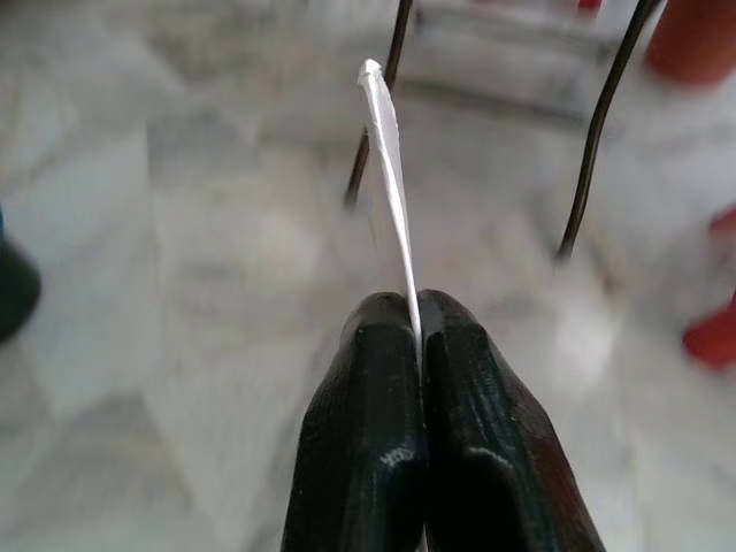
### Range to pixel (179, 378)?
0.747m

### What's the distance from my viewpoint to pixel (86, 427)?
0.731m

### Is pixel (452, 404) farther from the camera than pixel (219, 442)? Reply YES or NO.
NO

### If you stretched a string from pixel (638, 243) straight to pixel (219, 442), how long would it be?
0.813m

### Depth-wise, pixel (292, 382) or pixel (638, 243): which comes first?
pixel (292, 382)

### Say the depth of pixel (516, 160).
0.957m

